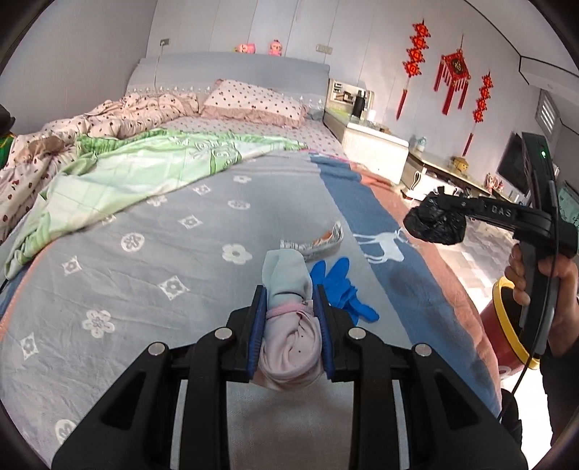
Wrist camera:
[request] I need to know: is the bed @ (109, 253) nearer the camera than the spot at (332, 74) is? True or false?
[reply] True
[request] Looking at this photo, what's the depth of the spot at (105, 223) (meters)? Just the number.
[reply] 0.330
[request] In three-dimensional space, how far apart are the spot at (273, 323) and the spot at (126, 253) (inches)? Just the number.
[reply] 12.8
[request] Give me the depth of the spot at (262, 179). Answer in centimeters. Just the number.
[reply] 57.4
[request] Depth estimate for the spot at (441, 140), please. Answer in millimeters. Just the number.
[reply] 2192
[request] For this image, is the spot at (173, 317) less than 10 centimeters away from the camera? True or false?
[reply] False
